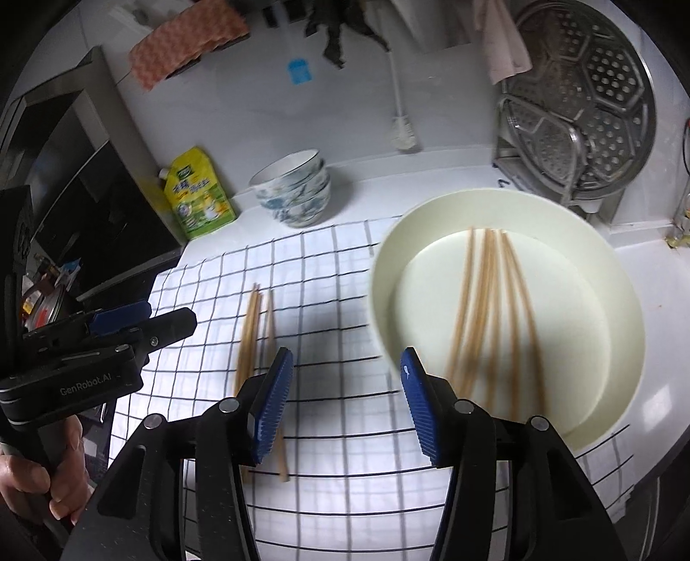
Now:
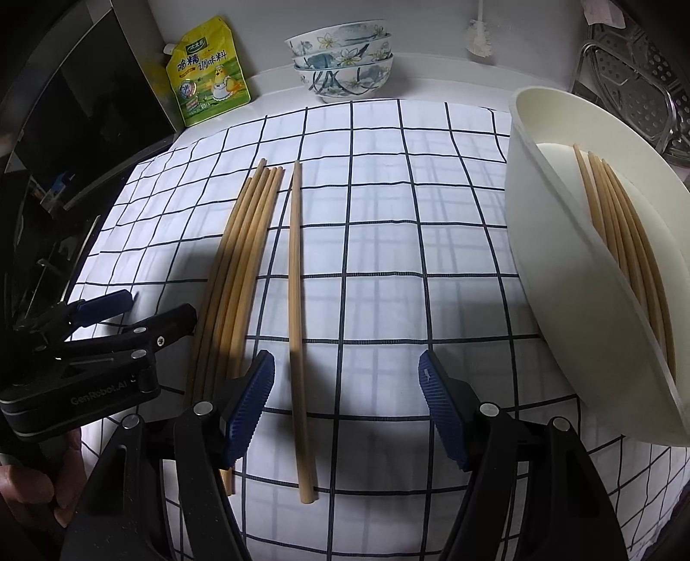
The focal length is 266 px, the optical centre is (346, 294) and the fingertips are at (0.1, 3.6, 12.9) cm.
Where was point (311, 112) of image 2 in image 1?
[276, 243]
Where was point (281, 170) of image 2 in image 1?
[261, 295]
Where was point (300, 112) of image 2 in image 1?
[269, 244]
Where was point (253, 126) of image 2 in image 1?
[239, 255]
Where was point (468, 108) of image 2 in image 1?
[383, 221]
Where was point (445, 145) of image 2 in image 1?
[364, 260]
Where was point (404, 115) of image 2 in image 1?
[336, 239]
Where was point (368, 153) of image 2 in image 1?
[312, 279]
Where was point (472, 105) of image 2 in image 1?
[387, 216]
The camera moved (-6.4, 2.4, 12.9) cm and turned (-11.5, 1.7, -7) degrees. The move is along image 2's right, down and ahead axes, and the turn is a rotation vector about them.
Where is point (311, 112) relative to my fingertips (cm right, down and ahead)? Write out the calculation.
In image 1: (276, 243)
Lens distortion: too large to triangulate
Depth by eye ≈ 22.2 cm
Right of the camera ≈ -3.6 cm
Down from the camera ≈ -18.5 cm
Offset = (right, down, depth) − fingertips = (-3.6, -18.5, 22.2) − (0.1, 3.6, 12.9) = (-3.7, -22.1, 9.3) cm
Between the fingers? no
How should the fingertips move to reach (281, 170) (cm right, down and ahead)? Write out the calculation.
In image 1: (261, 295)
Lens distortion: too large to triangulate
Depth by eye ≈ 20.1 cm
Right of the camera ≈ -5.4 cm
Down from the camera ≈ -10.4 cm
Offset = (right, down, depth) − fingertips = (-5.4, -10.4, 20.1) − (0.1, 3.6, 12.9) = (-5.5, -14.0, 7.2) cm
Between the fingers? no
